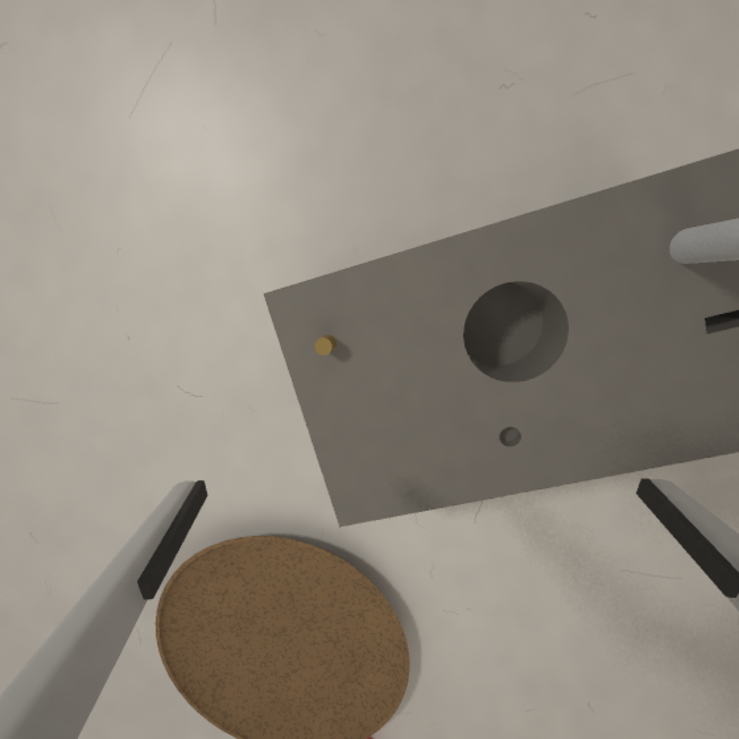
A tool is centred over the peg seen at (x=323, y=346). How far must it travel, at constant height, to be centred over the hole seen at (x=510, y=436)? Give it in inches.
2.7
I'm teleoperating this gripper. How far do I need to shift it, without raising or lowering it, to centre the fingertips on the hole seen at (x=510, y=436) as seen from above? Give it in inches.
1.3
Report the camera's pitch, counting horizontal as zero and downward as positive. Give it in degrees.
76
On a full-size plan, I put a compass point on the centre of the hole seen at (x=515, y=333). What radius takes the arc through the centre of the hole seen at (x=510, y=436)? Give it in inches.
1.4
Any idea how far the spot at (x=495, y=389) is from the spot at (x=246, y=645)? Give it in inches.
9.5
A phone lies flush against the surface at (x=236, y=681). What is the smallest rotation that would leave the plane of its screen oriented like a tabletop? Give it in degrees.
0
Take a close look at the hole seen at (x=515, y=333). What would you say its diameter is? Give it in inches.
1.3
